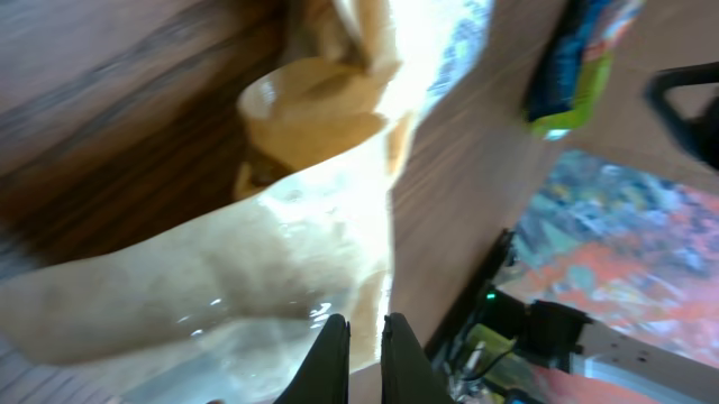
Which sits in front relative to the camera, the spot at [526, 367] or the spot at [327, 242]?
spot at [327, 242]
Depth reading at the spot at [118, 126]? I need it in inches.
3.4
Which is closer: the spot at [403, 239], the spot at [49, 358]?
spot at [49, 358]
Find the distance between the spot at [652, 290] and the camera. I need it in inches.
44.5
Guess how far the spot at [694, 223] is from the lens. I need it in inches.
42.0
